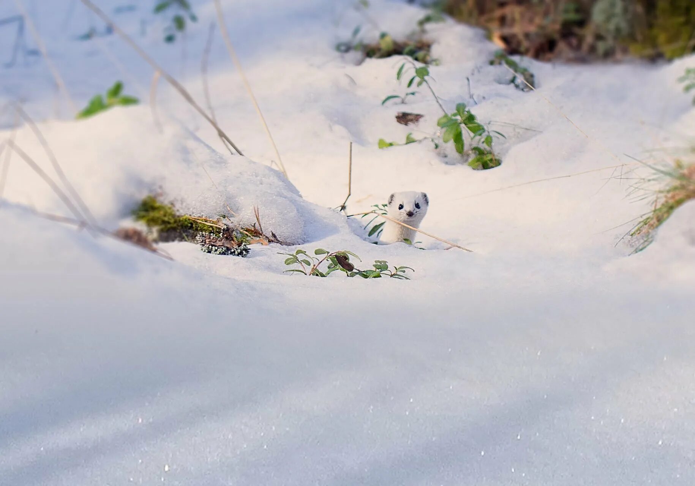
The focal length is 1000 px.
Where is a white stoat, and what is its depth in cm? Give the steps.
Pixel: (405, 214)
Endpoints: (387, 244), (417, 192)
Size in pixels = √((417 - 387)² + (244 - 192)²) = 60 px
Real size ≈ 5.6 cm
Distance from the camera = focal length · real size / size in pixels = 1000 · 5.6 / 60 = 93.3 cm
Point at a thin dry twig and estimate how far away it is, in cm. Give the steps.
Pixel: (540, 180)
Endpoints: (449, 199), (634, 163)
Size in pixels = √((634 - 449)² + (199 - 163)²) = 188 px
Real size ≈ 17.4 cm
Distance from the camera = focal length · real size / size in pixels = 1000 · 17.4 / 188 = 92.6 cm
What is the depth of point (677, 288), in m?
0.719
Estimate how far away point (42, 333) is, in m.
0.668
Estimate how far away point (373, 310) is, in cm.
70.7
